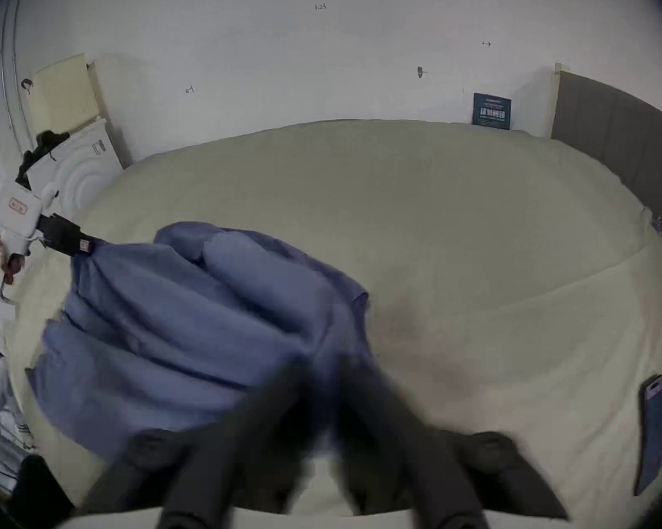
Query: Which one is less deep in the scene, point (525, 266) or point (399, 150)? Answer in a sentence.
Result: Of point (525, 266) and point (399, 150), the shallower in depth is point (525, 266).
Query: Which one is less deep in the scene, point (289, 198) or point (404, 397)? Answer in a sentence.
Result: Of point (289, 198) and point (404, 397), the shallower in depth is point (404, 397).
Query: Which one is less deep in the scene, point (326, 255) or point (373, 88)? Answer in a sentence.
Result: Of point (326, 255) and point (373, 88), the shallower in depth is point (326, 255).
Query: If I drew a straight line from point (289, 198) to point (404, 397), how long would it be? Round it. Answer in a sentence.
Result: The estimated distance from point (404, 397) to point (289, 198) is 31 cm.
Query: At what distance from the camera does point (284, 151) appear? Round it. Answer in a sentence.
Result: The estimated depth of point (284, 151) from the camera is 55 cm.
